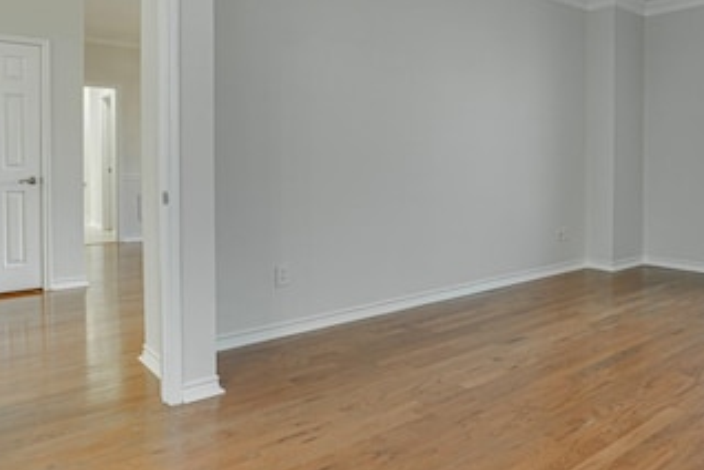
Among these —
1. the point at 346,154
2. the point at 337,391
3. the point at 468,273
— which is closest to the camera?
the point at 337,391

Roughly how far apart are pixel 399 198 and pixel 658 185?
3087 millimetres

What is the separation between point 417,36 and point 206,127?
215 centimetres

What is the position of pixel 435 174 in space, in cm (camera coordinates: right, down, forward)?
(66, -48, 479)

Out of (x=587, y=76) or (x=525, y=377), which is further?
(x=587, y=76)

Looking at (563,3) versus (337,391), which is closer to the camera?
(337,391)

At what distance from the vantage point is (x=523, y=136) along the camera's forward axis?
17.7ft

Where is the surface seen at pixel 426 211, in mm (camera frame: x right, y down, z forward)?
(589, -187, 4775)

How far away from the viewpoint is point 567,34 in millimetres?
5618

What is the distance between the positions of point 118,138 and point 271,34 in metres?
5.41

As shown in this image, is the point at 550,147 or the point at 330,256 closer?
the point at 330,256

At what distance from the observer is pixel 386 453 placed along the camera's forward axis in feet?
8.32

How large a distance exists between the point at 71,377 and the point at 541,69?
14.0 feet

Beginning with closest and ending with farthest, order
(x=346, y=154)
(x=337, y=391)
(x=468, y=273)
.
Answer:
(x=337, y=391)
(x=346, y=154)
(x=468, y=273)

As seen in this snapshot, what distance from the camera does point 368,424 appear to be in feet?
9.20

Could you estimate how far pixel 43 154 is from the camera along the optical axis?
221 inches

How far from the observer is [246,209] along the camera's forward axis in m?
3.88

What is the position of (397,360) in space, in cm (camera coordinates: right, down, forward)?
(28, 69, 360)

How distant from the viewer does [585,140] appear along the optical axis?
5899 millimetres

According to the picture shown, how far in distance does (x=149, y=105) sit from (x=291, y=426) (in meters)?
1.68

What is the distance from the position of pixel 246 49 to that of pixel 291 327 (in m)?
1.73

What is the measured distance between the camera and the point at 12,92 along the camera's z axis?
5.48m

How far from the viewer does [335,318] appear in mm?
4347
